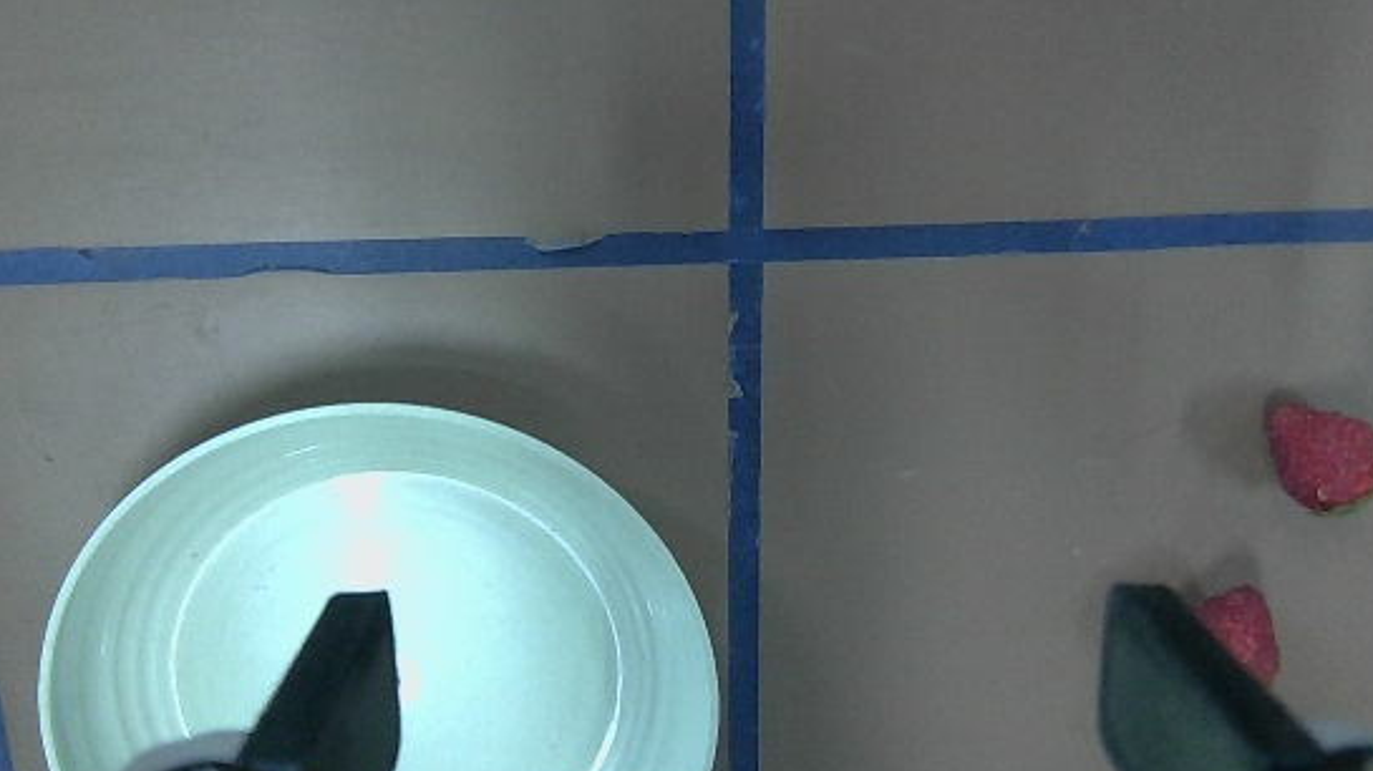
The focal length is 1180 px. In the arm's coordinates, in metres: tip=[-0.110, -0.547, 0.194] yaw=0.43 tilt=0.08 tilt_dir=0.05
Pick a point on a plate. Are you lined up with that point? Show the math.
Plate: at (555, 663)
Going straight down, the gripper lands at: (666, 313)
Offset right in the image ~ -0.037 m
Offset up in the image ~ -0.110 m
Image right, in the arm's axes = (cos(yaw), sin(yaw)) = (cos(0.43), sin(0.43)) = (0.909, 0.417)
Image up, in the arm's axes = (-sin(yaw), cos(yaw)) = (-0.417, 0.909)
Move = offset right * image right + offset up * image up = -0.037 * (0.909, 0.417) + (-0.110) * (-0.417, 0.909) = (0.012, -0.115) m
Goal = tip + move = (-0.110, -0.547) + (0.012, -0.115) = (-0.098, -0.662) m
Length of the move = sqrt(0.012**2 + (-0.115)**2) = 0.116 m
Lined up (within 0.02 m)? 0.116 >= 0.02, so no
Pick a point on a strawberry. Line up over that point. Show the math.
Strawberry: at (1333, 462)
Going straight down, the gripper lands at: (666, 313)
Offset right in the image ~ 0.194 m
Offset up in the image ~ -0.046 m
Image right, in the arm's axes = (cos(yaw), sin(yaw)) = (cos(0.43), sin(0.43)) = (0.909, 0.417)
Image up, in the arm's axes = (-sin(yaw), cos(yaw)) = (-0.417, 0.909)
Move = offset right * image right + offset up * image up = 0.194 * (0.909, 0.417) + (-0.046) * (-0.417, 0.909) = (0.196, 0.039) m
Goal = tip + move = (-0.110, -0.547) + (0.196, 0.039) = (0.086, -0.508) m
Length of the move = sqrt(0.196**2 + 0.039**2) = 0.200 m
Already lined up (within 0.02 m)? 0.200 >= 0.02, so no
